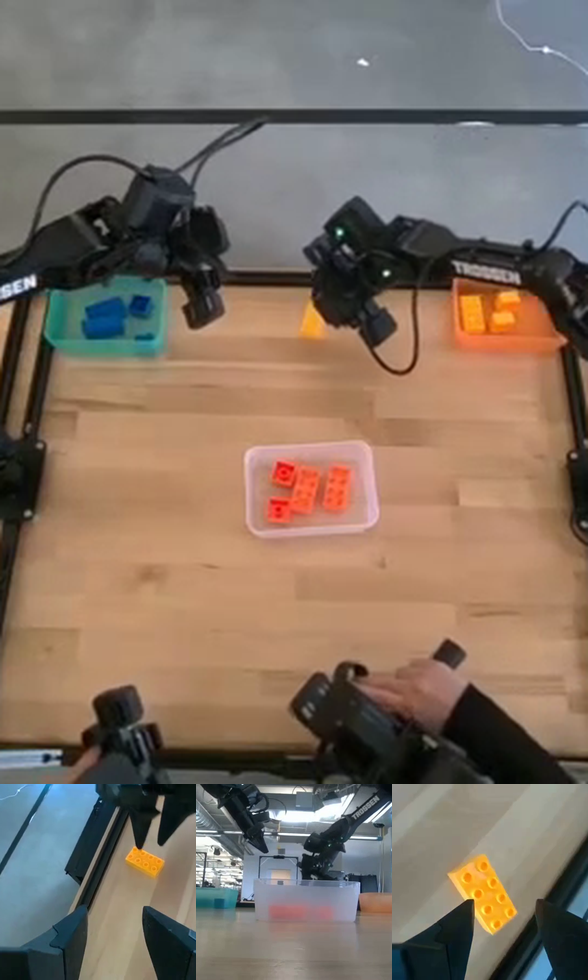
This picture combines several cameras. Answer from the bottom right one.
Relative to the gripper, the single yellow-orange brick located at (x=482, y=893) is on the left.
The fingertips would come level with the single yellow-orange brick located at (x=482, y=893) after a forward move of 4.6 cm.
